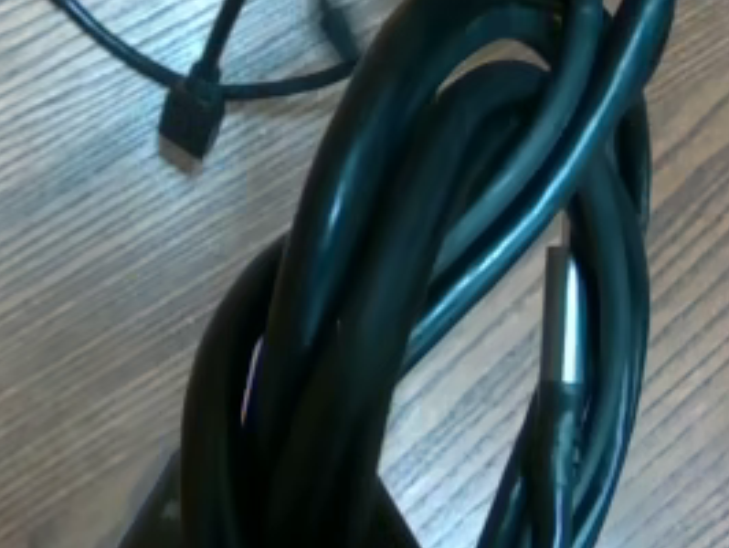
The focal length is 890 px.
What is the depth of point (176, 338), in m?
0.275
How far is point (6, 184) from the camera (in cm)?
27.1
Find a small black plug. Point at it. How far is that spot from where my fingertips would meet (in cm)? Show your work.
Where the fingertips would meet: pixel (284, 497), depth ≈ 9.5 cm
Small black plug: pixel (190, 121), depth ≈ 27.8 cm
Forward = object depth − fingertip depth = 27.8 − 9.5 = 18.3 cm
Right of the fingertips ≈ -3.1 cm
Down from the fingertips ≈ -5.3 cm
Straight-line distance = √(forward² + right² + down²) = √(18.3² + (-3.1)² + (-5.3)²) = 19.3 cm
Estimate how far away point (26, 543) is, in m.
0.265
